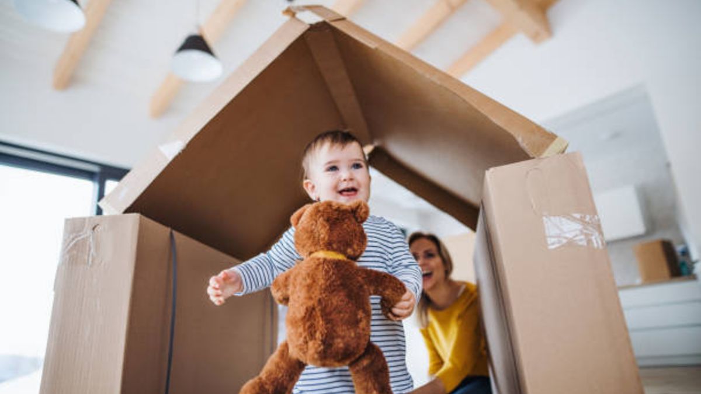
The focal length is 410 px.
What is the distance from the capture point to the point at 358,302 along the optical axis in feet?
1.49

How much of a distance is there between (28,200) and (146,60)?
104 cm

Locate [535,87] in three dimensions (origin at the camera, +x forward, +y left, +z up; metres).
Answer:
(2.68, -1.21, 0.72)

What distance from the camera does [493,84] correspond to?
295 centimetres

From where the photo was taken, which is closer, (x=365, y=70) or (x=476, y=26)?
(x=365, y=70)

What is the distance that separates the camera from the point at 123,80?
2664 millimetres

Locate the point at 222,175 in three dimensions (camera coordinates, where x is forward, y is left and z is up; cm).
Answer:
(86, 27, 4)

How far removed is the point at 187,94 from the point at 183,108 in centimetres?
13

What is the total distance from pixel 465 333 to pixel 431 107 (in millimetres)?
667

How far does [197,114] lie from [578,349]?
0.64 m

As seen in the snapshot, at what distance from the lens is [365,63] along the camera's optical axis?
2.59 ft

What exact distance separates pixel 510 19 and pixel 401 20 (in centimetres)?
69

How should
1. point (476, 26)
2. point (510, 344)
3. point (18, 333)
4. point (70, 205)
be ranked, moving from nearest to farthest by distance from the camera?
point (510, 344), point (18, 333), point (70, 205), point (476, 26)

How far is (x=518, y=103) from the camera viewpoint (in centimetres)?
276

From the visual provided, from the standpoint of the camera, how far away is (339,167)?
0.75m

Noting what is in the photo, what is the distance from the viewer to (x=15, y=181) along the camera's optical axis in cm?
224

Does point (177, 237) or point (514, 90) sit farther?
point (514, 90)

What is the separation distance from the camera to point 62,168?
8.15 feet

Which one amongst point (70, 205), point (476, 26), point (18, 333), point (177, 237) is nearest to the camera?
point (177, 237)

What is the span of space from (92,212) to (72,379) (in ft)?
7.53

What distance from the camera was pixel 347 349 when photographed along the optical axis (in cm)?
43

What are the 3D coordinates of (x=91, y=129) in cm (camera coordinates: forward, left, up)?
(251, 159, 41)

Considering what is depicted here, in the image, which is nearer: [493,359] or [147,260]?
[147,260]
